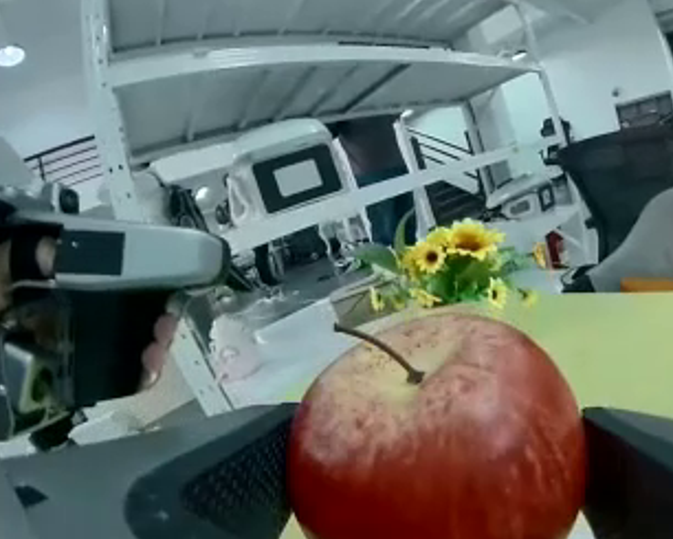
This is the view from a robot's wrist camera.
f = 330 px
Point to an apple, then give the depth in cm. [436, 458], 5.9 centimeters
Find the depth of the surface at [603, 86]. 335.3 centimeters
